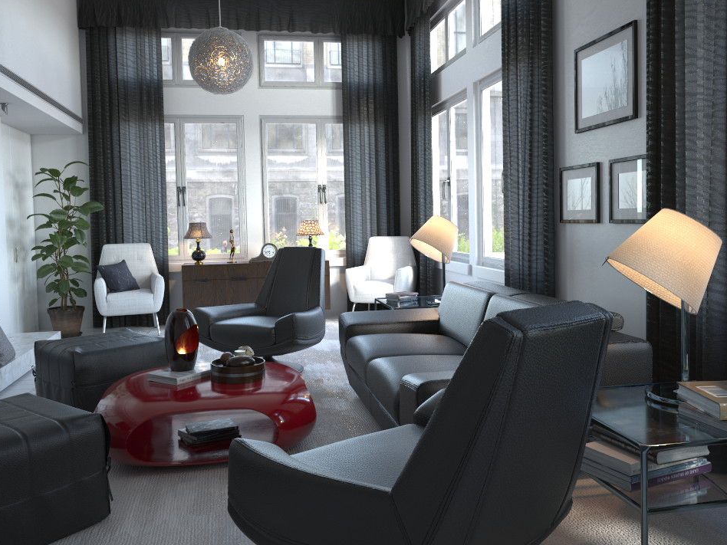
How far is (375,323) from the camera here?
399 centimetres

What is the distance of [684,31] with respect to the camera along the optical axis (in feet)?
8.98

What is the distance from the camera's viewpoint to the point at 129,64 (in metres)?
6.48

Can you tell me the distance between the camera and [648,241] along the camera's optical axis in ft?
6.91

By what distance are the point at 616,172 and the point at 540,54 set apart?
42.8 inches

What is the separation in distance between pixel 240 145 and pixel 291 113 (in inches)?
24.3

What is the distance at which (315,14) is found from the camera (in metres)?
6.75

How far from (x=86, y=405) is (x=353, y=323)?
149 centimetres

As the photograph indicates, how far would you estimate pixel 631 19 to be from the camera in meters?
3.25

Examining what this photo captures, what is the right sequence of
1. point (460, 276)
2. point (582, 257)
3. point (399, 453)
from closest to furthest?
point (399, 453) < point (582, 257) < point (460, 276)

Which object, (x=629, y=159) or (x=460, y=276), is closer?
(x=629, y=159)

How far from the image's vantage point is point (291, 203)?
7.03m

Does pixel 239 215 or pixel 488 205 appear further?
pixel 239 215

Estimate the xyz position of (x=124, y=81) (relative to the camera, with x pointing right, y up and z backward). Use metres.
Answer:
(-2.31, 1.85, -6.51)

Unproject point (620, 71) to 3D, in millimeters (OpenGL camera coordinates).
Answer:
(1276, 996, -3335)

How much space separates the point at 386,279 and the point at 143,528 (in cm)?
469

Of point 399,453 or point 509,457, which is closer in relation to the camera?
point 509,457

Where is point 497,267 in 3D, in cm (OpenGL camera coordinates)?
(102, 4, -520)

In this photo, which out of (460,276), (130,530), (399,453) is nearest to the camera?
(399,453)

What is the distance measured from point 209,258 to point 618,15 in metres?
4.67

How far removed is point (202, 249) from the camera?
6894mm

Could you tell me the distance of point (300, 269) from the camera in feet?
15.7

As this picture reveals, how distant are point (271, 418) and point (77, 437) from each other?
30.4 inches
